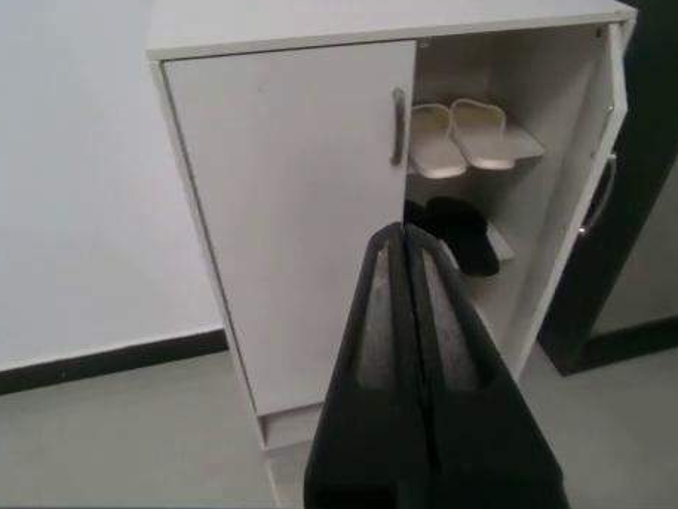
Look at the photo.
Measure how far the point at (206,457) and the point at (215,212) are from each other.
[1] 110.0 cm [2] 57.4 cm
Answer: [2]
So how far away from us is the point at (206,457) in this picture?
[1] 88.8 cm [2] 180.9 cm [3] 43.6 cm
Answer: [1]
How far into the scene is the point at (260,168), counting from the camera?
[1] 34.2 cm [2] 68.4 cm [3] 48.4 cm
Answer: [3]
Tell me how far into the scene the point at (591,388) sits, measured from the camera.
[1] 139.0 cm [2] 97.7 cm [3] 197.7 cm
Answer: [2]
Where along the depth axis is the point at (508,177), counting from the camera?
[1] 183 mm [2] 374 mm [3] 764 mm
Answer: [3]
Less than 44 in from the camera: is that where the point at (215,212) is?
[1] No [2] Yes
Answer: [2]
